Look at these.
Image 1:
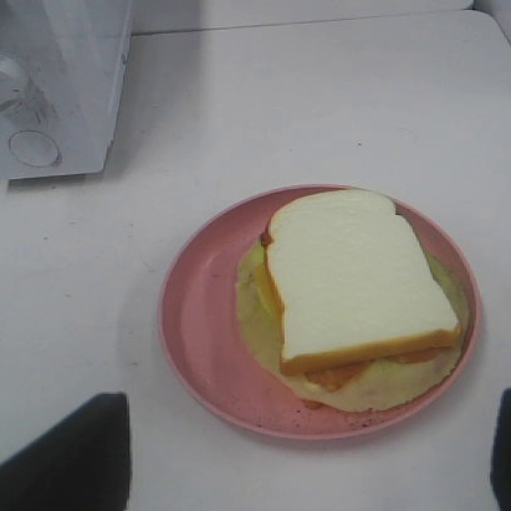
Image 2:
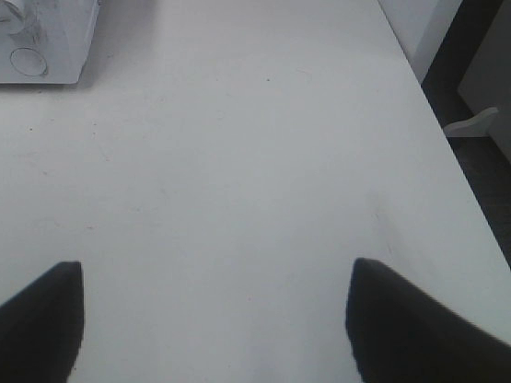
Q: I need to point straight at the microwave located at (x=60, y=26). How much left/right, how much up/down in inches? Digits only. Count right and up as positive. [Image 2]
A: -5.7, 1.8
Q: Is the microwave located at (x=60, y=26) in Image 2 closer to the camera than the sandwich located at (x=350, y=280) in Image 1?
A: no
